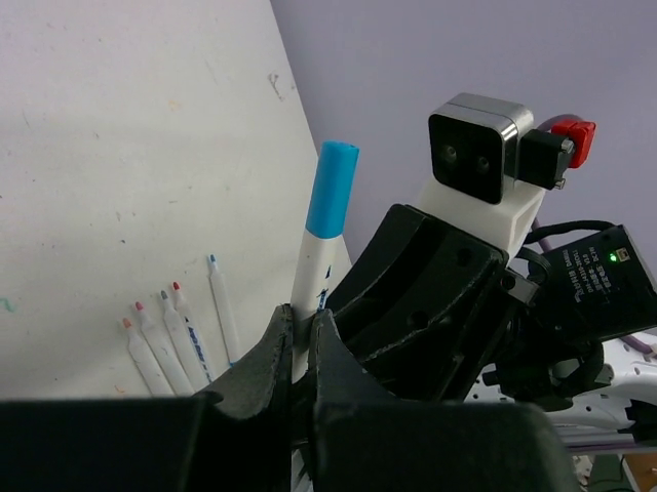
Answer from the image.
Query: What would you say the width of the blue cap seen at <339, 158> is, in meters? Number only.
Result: 0.012
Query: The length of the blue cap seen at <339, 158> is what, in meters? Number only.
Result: 0.031
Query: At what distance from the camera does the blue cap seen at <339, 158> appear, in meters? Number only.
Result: 0.123
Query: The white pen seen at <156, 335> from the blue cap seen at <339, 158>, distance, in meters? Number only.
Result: 0.249
